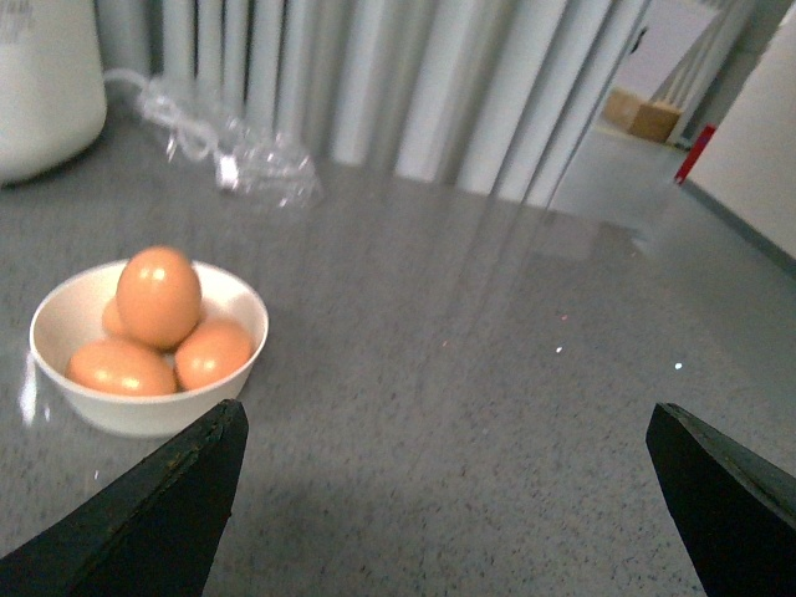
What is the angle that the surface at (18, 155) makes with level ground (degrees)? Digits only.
76
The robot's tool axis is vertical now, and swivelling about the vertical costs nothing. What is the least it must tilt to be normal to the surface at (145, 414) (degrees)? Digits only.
74
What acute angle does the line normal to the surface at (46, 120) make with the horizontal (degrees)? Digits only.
2
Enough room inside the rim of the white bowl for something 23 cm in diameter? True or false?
false
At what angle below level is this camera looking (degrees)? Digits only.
33
